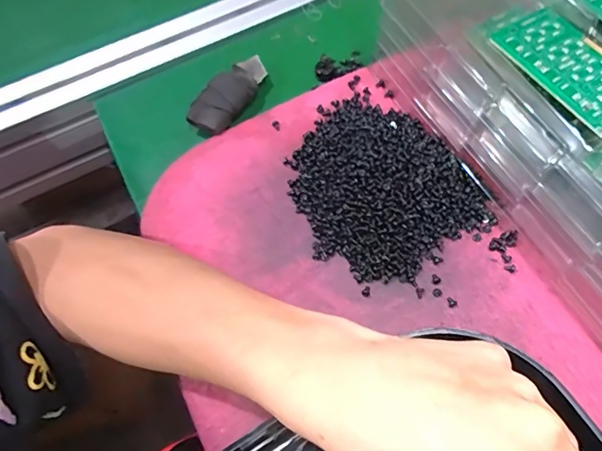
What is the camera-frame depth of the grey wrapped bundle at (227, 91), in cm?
34.2
